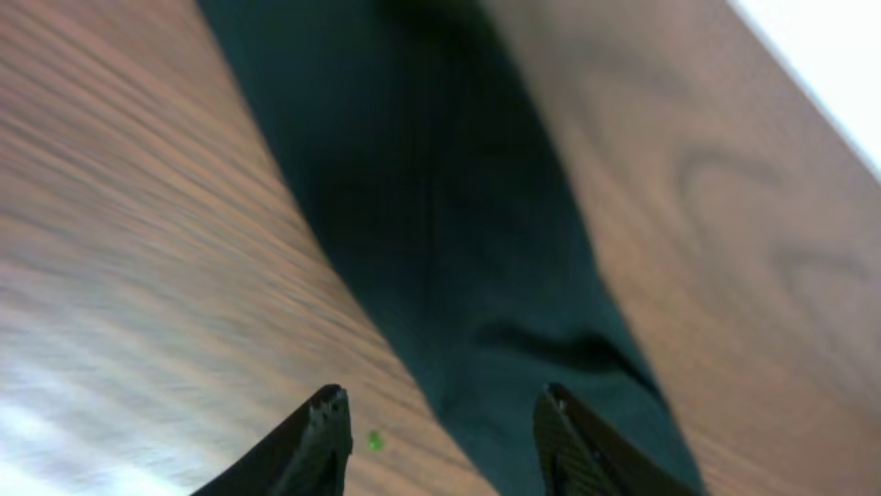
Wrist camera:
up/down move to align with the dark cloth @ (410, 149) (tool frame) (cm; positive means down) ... -2.9
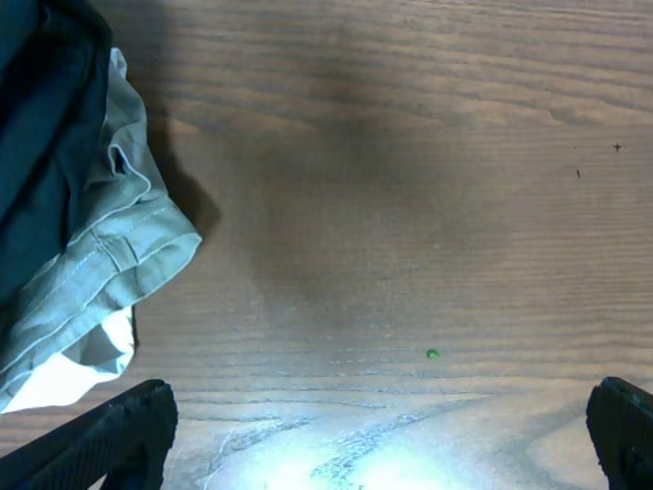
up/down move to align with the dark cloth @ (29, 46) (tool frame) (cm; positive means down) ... -6.7
